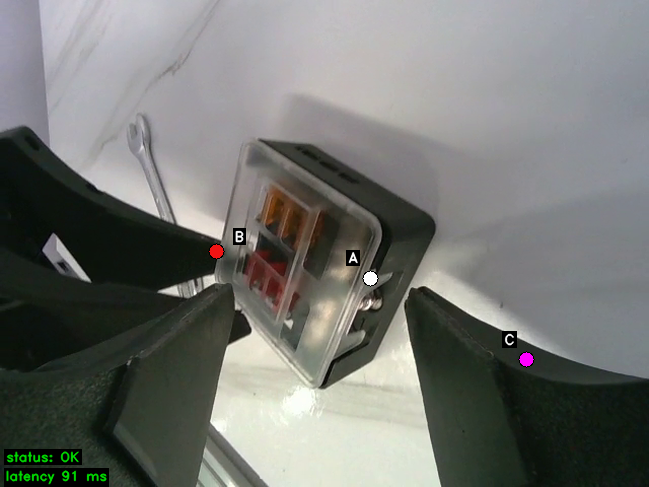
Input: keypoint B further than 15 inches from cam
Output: no
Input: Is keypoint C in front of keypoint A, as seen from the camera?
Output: yes
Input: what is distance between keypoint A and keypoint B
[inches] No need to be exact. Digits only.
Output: 4
